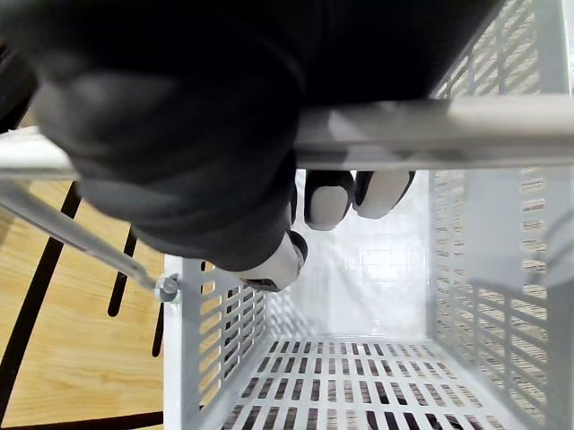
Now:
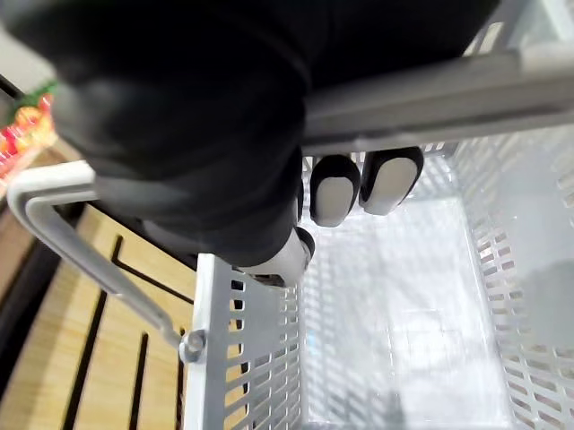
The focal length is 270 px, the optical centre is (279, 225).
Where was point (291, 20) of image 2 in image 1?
on the gripper
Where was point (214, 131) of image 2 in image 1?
on the gripper
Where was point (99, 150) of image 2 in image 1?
on the gripper
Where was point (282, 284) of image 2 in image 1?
on the gripper
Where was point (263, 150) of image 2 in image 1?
on the gripper
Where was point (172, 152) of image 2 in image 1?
on the gripper
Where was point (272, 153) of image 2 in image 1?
on the gripper
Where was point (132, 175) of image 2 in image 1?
on the gripper
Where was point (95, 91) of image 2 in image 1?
on the gripper
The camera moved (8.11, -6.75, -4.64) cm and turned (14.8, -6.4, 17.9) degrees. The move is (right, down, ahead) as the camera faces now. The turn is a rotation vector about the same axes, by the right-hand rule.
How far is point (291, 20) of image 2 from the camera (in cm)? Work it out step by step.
Same point in image 1: it moves with the camera, so can't triangulate
Depth: about 4.1 cm
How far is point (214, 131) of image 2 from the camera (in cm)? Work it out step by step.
Same point in image 1: it moves with the camera, so can't triangulate
Depth: about 4.4 cm
